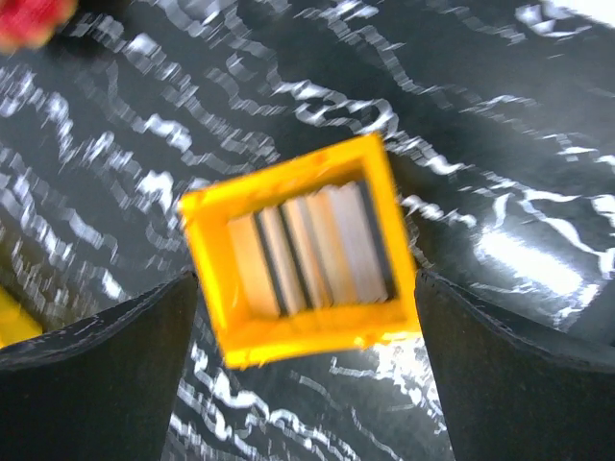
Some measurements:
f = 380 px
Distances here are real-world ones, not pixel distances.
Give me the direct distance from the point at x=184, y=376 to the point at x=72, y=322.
153 millimetres
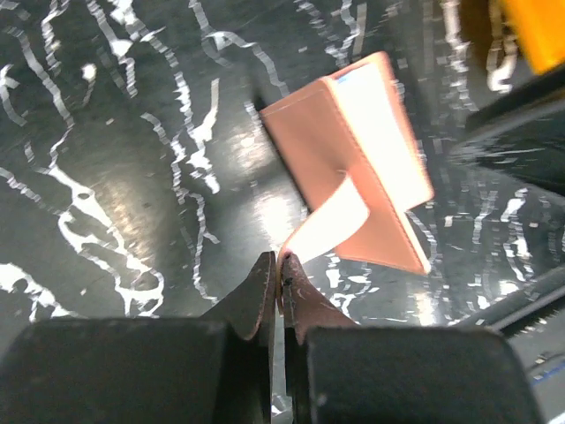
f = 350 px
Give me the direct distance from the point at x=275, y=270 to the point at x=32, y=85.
160 millimetres
